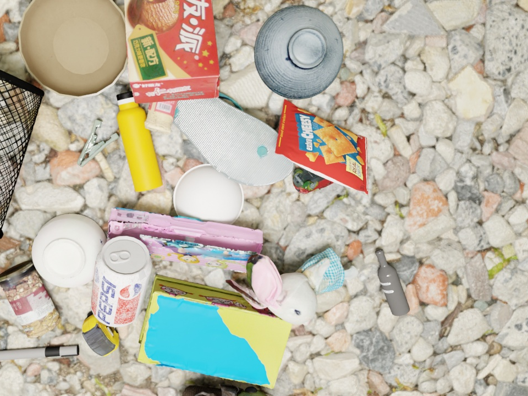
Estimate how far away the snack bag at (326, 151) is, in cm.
73.5
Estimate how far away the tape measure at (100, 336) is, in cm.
78.2
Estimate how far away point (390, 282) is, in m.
0.801
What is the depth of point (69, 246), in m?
0.727
